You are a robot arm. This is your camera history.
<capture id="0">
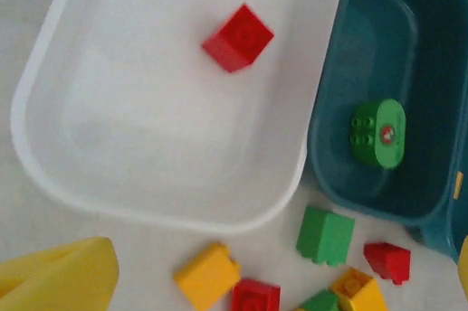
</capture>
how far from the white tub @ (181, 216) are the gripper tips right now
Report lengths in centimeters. 12.7
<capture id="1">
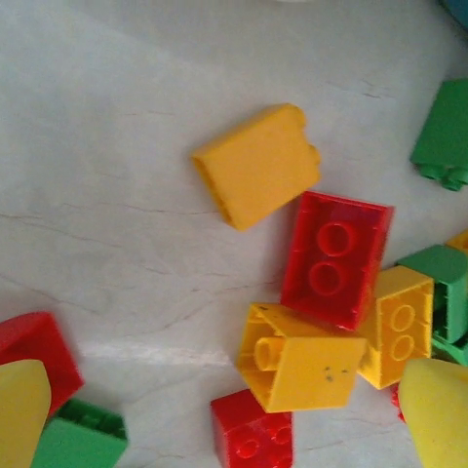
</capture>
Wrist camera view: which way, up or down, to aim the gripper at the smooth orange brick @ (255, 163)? up
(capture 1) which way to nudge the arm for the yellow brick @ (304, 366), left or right right
